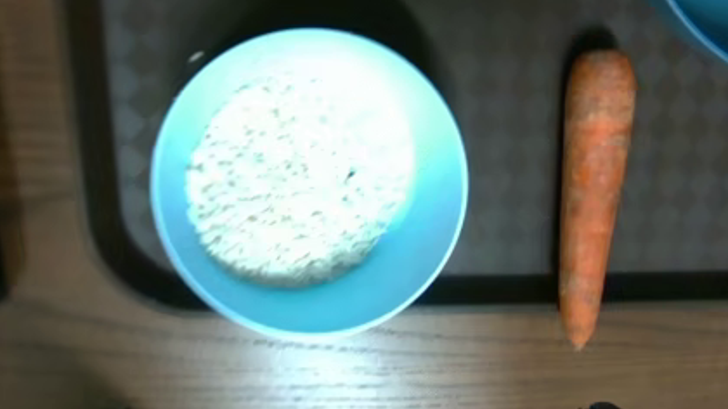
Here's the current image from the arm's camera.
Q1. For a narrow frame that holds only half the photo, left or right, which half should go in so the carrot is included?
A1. right

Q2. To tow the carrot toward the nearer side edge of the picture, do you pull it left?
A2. no

